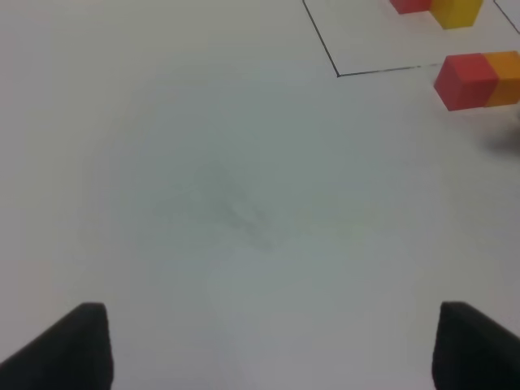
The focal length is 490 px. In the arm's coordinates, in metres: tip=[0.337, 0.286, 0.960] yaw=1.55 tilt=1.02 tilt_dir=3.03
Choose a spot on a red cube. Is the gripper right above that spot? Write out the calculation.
Red cube: pixel (463, 80)
Going straight down, the gripper lands: below the picture
Gap right in the picture ≈ 0.194 m
Gap up in the picture ≈ 0.280 m
Picture right, in the arm's axes = (cos(yaw), sin(yaw)) = (cos(1.55), sin(1.55)) = (0.021, 1.000)
Picture up, in the arm's axes = (-sin(yaw), cos(yaw)) = (-1.000, 0.021)
Move = gap right · picture right + gap up · picture up = 0.194 · (0.021, 1.000) + 0.280 · (-1.000, 0.021) = (-0.276, 0.200) m
New position = tip + move = (0.337, 0.286) + (-0.276, 0.200) = (0.061, 0.486) m
Distance to move = √((-0.276)² + 0.200²) = 0.341 m
Lined up (within 0.02 m)? 0.341 ≥ 0.02, so no
